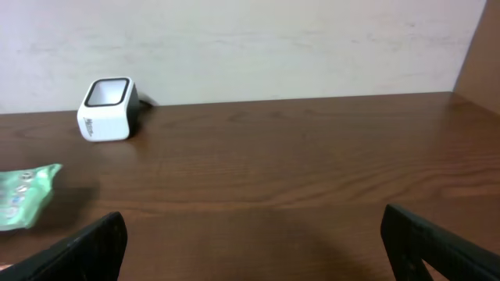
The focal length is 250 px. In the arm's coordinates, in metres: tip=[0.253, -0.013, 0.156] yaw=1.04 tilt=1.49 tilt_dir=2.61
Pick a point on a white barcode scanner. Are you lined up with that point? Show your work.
White barcode scanner: at (108, 110)
Going straight down, the gripper lands: below the picture
Gap right in the picture ≈ -0.248 m
Gap up in the picture ≈ 0.339 m
Picture right, in the arm's axes = (cos(yaw), sin(yaw)) = (cos(1.04), sin(1.04)) = (0.506, 0.862)
Picture up, in the arm's axes = (-sin(yaw), cos(yaw)) = (-0.862, 0.506)
Move = gap right · picture right + gap up · picture up = -0.248 · (0.506, 0.862) + 0.339 · (-0.862, 0.506) = (-0.418, -0.042) m
Goal = tip + move = (0.253, -0.013) + (-0.418, -0.042) = (-0.165, -0.055) m
Length of the move = √((-0.418)² + (-0.042)²) = 0.420 m
Lined up (within 0.02 m)? 0.420 ≥ 0.02, so no
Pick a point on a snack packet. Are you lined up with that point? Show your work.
Snack packet: at (25, 183)
Going straight down, the gripper lands: below the picture
Gap right in the picture ≈ -0.238 m
Gap up in the picture ≈ 0.141 m
Picture right, in the arm's axes = (cos(yaw), sin(yaw)) = (cos(1.04), sin(1.04)) = (0.506, 0.862)
Picture up, in the arm's axes = (-sin(yaw), cos(yaw)) = (-0.862, 0.506)
Move = gap right · picture right + gap up · picture up = -0.238 · (0.506, 0.862) + 0.141 · (-0.862, 0.506) = (-0.242, -0.134) m
Goal = tip + move = (0.253, -0.013) + (-0.242, -0.134) = (0.011, -0.147) m
Length of the move = √((-0.242)² + (-0.134)²) = 0.277 m
Lined up (within 0.02 m)? 0.277 ≥ 0.02, so no
